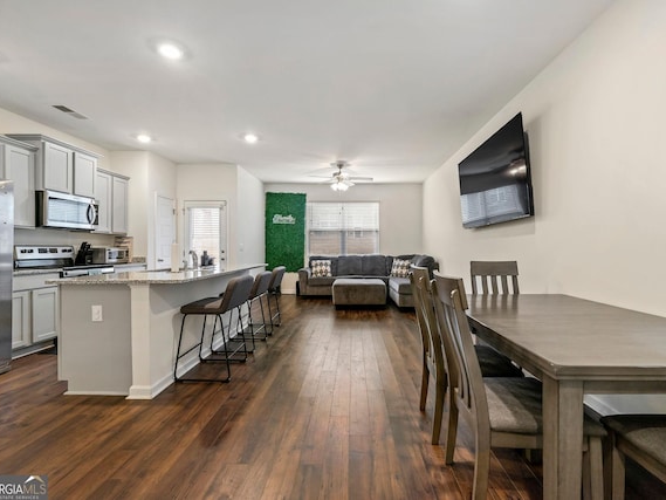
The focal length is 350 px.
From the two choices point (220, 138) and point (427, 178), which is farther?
point (427, 178)

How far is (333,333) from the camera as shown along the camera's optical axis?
15.0ft

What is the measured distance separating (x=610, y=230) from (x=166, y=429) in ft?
10.1

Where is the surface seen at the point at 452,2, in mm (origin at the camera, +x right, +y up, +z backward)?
(743, 1531, -2120)

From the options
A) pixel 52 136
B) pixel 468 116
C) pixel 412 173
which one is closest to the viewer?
pixel 468 116

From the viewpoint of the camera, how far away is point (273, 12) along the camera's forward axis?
2267mm

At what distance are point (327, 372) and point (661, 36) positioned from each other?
3.18 metres

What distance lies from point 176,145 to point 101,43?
278 centimetres

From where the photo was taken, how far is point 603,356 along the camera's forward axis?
1.05 m

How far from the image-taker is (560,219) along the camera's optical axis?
2652 mm

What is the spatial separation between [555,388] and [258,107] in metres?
3.71

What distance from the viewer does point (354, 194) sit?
326 inches

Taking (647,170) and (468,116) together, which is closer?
(647,170)

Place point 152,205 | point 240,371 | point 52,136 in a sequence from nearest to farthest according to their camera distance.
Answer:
point 240,371
point 52,136
point 152,205

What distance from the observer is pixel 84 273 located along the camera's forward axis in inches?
172

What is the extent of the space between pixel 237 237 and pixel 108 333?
3.90 meters

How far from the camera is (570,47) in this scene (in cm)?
251

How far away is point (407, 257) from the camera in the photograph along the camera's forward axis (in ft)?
24.6

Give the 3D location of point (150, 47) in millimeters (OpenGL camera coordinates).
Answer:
(-1387, 1545, -2710)

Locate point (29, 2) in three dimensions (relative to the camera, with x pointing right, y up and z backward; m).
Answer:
(-1.90, 1.55, -2.27)

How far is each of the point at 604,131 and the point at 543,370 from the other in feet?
6.39

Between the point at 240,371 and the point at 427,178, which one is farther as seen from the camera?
the point at 427,178

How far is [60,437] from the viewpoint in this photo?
84.8 inches
